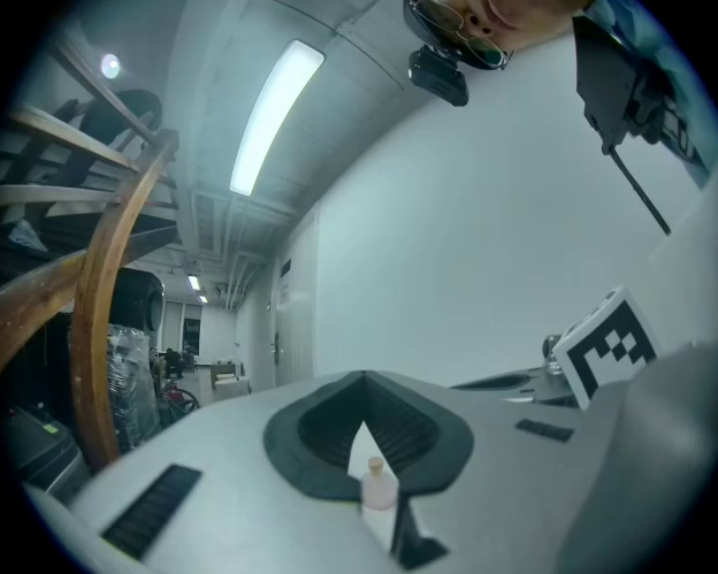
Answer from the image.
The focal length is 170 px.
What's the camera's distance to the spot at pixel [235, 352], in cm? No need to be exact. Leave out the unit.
312
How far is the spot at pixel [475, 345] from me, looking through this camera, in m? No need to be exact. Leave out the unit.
0.36
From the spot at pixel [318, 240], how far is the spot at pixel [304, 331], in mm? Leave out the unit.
568
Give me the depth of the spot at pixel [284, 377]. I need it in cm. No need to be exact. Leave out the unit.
125
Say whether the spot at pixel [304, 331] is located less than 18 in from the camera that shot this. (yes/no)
No
